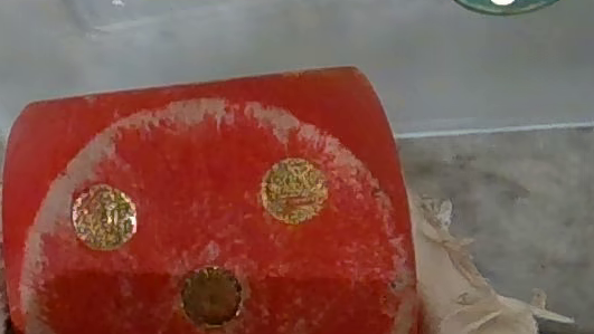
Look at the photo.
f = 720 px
**Give me the depth of the point at (484, 73).
[1] 16.4 centimeters
[2] 7.8 centimeters
[3] 34.1 centimeters**
[3]

**please estimate depth for the point at (55, 7)
[1] 56.5 centimeters
[2] 36.3 centimeters
[3] 87.8 centimeters**
[2]

**If I drew a straight line from the point at (55, 7) to the point at (557, 144), how long would it be?
[1] 25.0 centimeters
[2] 38.4 centimeters**
[1]

**dist the point at (160, 30) to the point at (260, 46)?
[1] 10.1 centimeters
[2] 5.1 centimeters**
[2]

**Depth reading at the point at (260, 46)?
[1] 21.0 centimeters
[2] 35.5 centimeters**
[2]

**Tell me the distance from the viewpoint to the point at (160, 30).
[1] 17.4 centimeters
[2] 8.5 centimeters
[3] 74.2 centimeters
[4] 36.0 centimeters**
[4]

**Is the point at (557, 144) out past 86 centimeters from the camera?
[1] No
[2] Yes**
[1]

